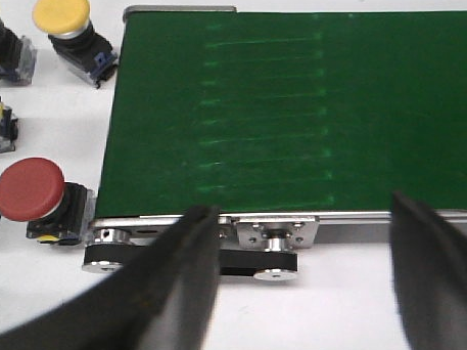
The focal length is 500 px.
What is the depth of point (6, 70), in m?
0.381
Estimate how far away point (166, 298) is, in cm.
8.2
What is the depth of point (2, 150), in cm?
37.3
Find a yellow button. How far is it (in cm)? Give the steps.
Location: (61, 11)
Opposite edges: (33, 11), (89, 11)
Span in pixels = 89 − 33 = 56 px
Actual span ≈ 3.7 cm
Distance from the camera = focal length × actual span ÷ span in pixels = 500 × 3.7 ÷ 56 = 33.0 cm
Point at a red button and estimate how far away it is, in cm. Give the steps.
Location: (30, 188)
Opposite edges: (29, 159), (29, 220)
Span in pixels = 220 − 159 = 61 px
Actual span ≈ 3.6 cm
Distance from the camera = focal length × actual span ÷ span in pixels = 500 × 3.6 ÷ 61 = 29.5 cm
